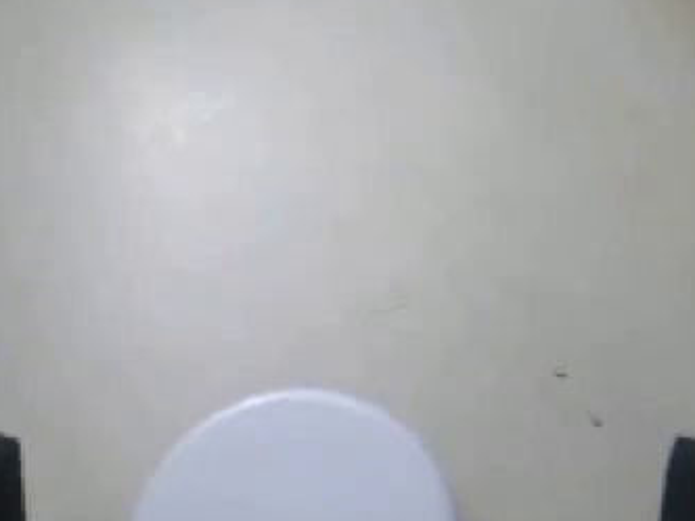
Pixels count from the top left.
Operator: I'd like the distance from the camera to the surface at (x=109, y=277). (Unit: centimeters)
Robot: 31.7 cm
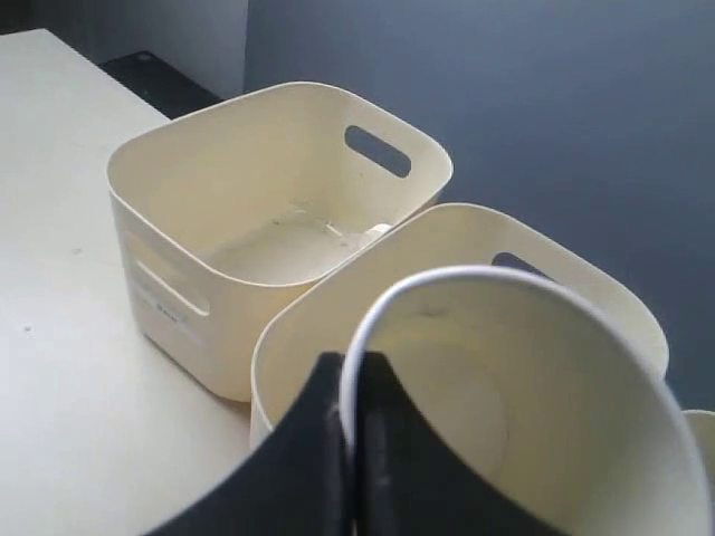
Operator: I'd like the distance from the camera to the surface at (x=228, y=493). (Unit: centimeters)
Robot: 6.7 cm
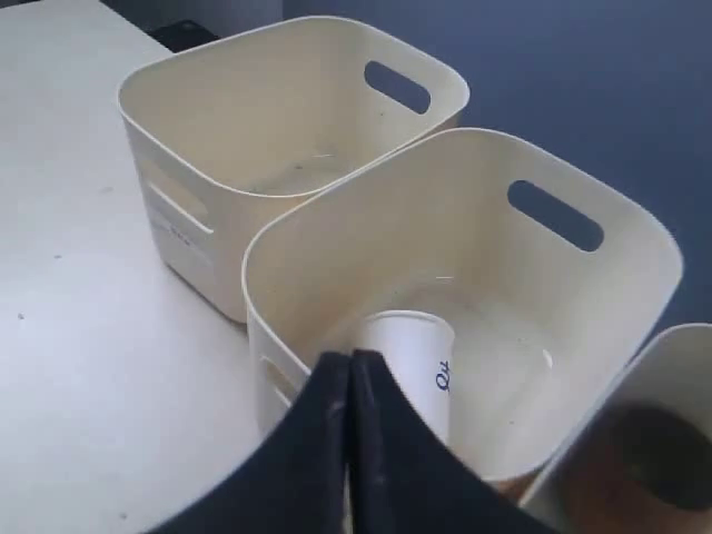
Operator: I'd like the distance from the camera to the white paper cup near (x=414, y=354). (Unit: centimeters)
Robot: 34.2 cm
